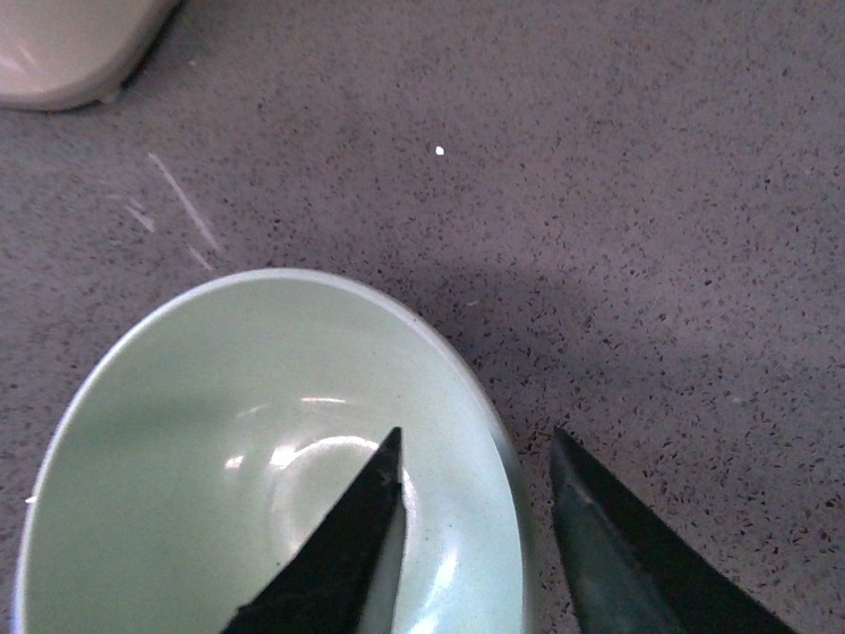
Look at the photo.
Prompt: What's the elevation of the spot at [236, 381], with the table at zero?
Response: Approximately 3.9 cm.

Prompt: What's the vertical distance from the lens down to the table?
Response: Approximately 18.3 cm.

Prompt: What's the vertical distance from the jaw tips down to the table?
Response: Approximately 8.1 cm.

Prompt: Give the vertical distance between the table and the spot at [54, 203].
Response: Approximately 0.0 cm.

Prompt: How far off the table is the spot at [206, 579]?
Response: Approximately 1.5 cm.

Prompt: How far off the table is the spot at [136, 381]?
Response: Approximately 6.4 cm.

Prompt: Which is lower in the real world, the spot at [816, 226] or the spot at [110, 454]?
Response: The spot at [816, 226].

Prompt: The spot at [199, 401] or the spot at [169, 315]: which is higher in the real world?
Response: The spot at [169, 315].

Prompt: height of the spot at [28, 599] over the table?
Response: Approximately 6.2 cm.

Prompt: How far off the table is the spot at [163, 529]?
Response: Approximately 3.0 cm.

